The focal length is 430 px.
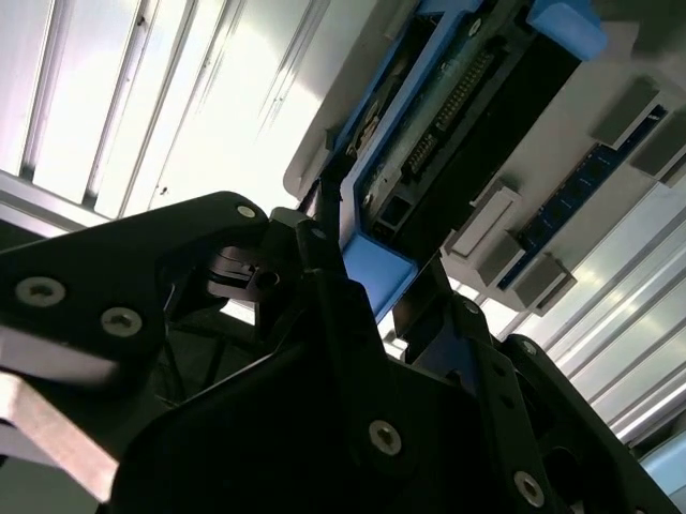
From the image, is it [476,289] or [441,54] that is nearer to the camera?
[441,54]

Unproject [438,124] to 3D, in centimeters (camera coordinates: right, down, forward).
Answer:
(2.5, -3.4, 11.0)

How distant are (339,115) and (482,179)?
15.9cm

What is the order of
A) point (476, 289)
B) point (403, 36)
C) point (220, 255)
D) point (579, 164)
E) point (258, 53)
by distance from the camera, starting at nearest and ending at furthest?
point (220, 255) < point (403, 36) < point (258, 53) < point (579, 164) < point (476, 289)

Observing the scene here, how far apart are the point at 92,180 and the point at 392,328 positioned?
0.771ft

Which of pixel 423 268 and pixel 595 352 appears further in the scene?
pixel 595 352

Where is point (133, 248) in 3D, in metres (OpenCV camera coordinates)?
(-0.038, -0.001, 0.078)

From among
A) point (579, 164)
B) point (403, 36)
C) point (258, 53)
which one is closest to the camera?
point (403, 36)

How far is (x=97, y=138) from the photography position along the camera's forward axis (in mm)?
262

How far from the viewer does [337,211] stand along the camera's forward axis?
5.24 inches

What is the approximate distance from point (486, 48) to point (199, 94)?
19.6 centimetres

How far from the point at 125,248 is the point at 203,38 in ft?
0.67

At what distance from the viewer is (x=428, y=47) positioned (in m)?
0.14

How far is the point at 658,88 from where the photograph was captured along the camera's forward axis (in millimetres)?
243

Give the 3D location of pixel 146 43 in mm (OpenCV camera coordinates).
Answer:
(-110, -119, 237)

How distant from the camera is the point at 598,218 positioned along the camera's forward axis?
28.7 centimetres

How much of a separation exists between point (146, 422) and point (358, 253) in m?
0.07

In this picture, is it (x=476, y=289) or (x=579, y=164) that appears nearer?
(x=579, y=164)

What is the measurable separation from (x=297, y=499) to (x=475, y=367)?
0.163 feet

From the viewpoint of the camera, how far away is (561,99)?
0.806ft

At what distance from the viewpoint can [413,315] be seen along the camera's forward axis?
13.0cm

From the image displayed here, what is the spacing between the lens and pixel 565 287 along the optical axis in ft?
0.94

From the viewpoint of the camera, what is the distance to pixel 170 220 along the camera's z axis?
0.299ft
